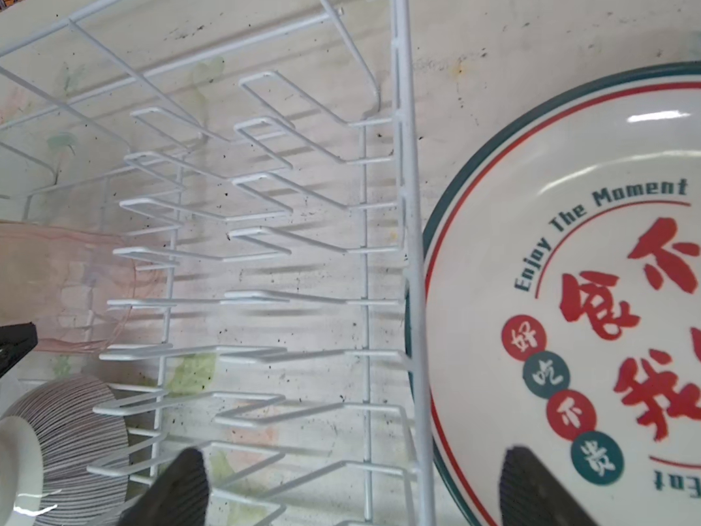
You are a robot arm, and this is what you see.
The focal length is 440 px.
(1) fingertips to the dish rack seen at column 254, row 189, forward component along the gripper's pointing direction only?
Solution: ~22.7 centimeters
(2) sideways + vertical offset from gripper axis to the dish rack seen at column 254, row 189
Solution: Left 6.6 centimeters; down 3.4 centimeters
